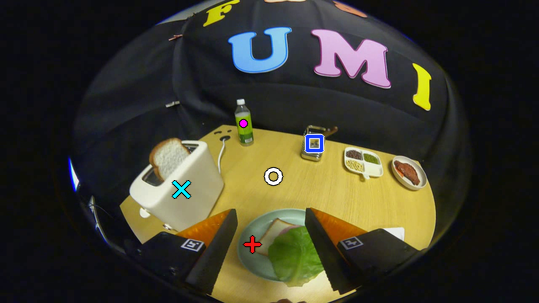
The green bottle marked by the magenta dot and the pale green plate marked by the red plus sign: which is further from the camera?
the green bottle

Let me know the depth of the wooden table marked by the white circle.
about 16.9 inches

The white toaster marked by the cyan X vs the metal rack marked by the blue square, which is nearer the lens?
the white toaster

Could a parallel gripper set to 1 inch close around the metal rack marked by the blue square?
no

